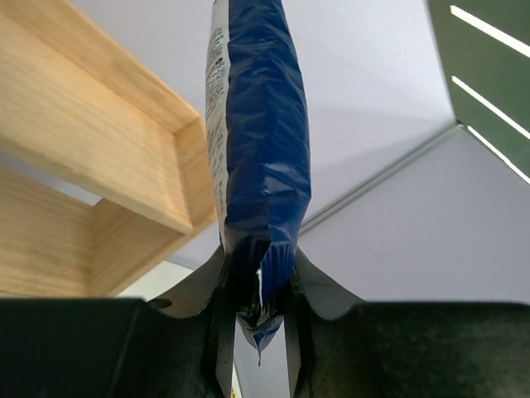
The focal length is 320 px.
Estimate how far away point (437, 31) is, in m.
0.72
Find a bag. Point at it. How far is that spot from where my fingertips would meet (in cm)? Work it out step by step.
Where the fingertips would meet: pixel (262, 244), depth ~ 14.9 cm
Bag: pixel (257, 111), depth ~ 10.6 cm
Ahead = object depth - fingertip depth = 10.6 - 14.9 = -4.3 cm
Right of the fingertips ~ -0.1 cm
Down from the fingertips ~ -4.9 cm
Straight-line distance = sqrt(ahead**2 + right**2 + down**2) = sqrt((-4.3)**2 + (-0.1)**2 + (-4.9)**2) = 6.5 cm
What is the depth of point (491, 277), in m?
0.77
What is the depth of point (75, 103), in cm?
35.1
